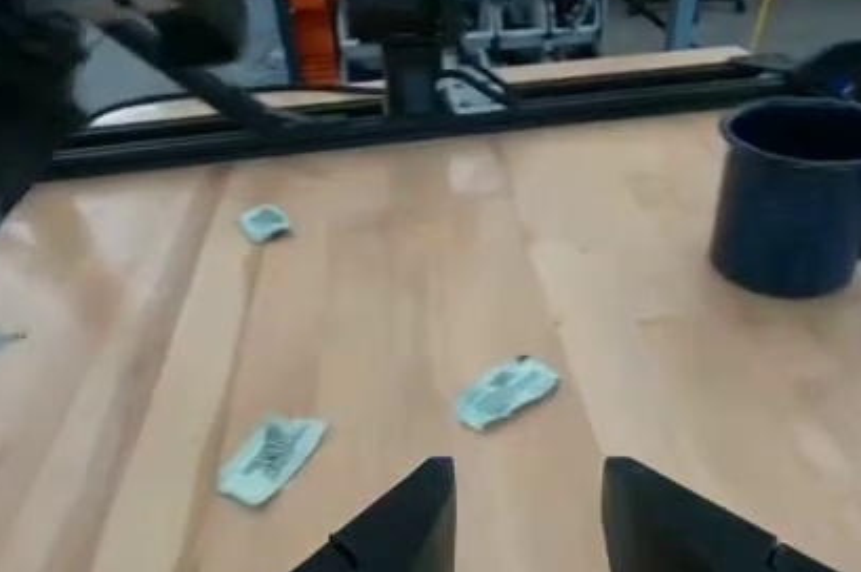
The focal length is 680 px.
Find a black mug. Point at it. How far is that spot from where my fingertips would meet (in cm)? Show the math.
Where the fingertips would meet: pixel (527, 483), depth: about 10.9 cm
Black mug: pixel (790, 228), depth: about 38.5 cm
Forward = object depth - fingertip depth = 38.5 - 10.9 = 27.6 cm
Right of the fingertips: about 17.7 cm
Down from the fingertips: about -9.8 cm
Straight-line distance = sqrt(forward^2 + right^2 + down^2) = sqrt(27.6^2 + 17.7^2 + (-9.8)^2) = 34.2 cm
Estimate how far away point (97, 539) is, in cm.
30.5
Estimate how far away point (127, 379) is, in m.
0.39
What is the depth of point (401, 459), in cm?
33.1
